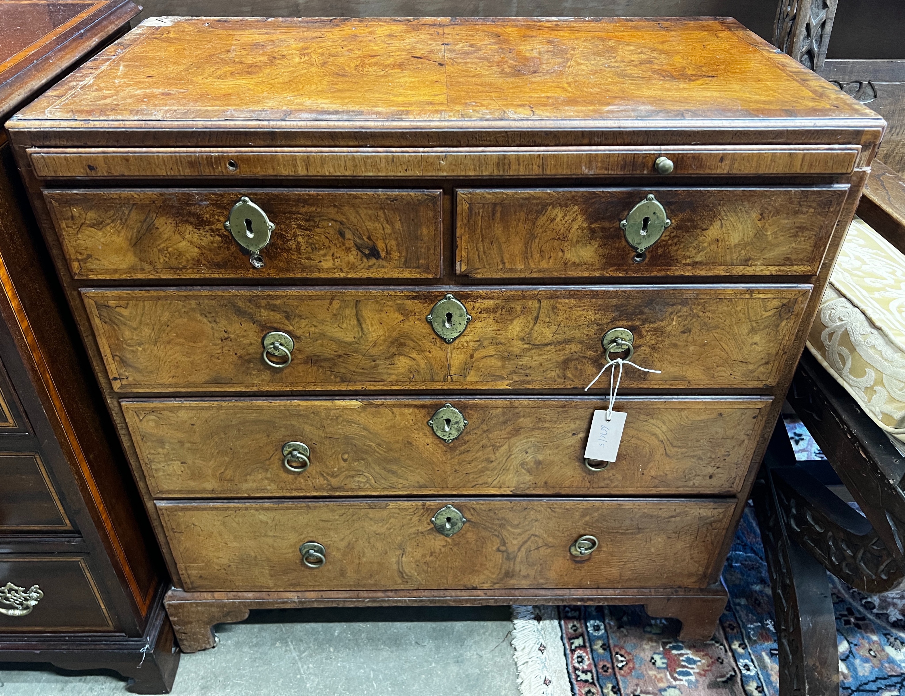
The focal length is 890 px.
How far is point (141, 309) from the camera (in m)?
0.973
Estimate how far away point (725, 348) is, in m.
1.007
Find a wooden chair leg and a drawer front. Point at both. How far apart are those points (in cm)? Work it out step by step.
Wooden chair leg: pixel (796, 600), depth ~ 119.5 cm
Drawer front: pixel (424, 356), depth ~ 101.5 cm
Gap in the image plane ~ 59.1 cm
Depth gap = 119.5 - 101.5 = 18.0 cm
Total distance = sqrt(gap in the image plane**2 + depth gap**2) = sqrt(59.1**2 + 18.0**2) = 61.8 cm
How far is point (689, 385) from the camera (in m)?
1.036
